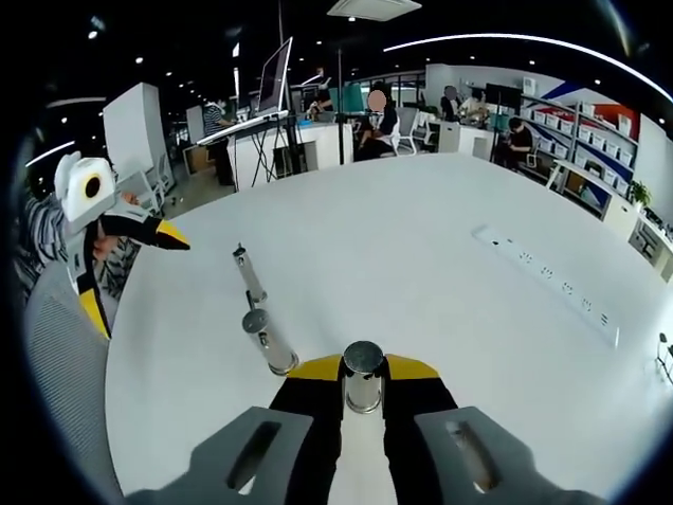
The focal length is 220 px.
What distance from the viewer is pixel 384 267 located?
0.256 meters

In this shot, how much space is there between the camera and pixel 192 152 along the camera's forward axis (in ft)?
12.062

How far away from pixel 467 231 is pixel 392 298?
0.623ft

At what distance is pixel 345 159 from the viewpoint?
2022 mm

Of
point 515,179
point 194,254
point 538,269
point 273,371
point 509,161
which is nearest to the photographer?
point 273,371

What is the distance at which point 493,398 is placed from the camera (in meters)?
0.115

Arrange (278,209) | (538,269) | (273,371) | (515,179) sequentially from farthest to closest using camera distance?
(515,179), (278,209), (538,269), (273,371)

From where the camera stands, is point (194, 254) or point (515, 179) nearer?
point (194, 254)

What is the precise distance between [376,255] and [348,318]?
0.100 metres

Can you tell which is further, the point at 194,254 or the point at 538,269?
the point at 194,254

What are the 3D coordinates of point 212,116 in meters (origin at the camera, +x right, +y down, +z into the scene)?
(-1.969, -2.090, 2.582)

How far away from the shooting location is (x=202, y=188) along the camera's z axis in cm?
314.8

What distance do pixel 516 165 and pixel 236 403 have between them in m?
4.230

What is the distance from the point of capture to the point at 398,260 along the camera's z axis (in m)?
0.264

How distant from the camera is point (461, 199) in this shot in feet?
1.321

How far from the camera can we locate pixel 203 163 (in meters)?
3.861

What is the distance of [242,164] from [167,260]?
5.867ft

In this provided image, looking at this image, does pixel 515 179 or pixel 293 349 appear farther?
pixel 515 179

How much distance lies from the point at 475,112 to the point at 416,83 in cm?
195.7

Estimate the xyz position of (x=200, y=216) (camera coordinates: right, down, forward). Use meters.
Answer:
(-0.309, -0.082, 0.433)

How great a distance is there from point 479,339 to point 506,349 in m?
0.031

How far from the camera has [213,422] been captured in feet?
0.391

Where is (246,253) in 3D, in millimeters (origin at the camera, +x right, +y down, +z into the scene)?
(-84, 1, 195)
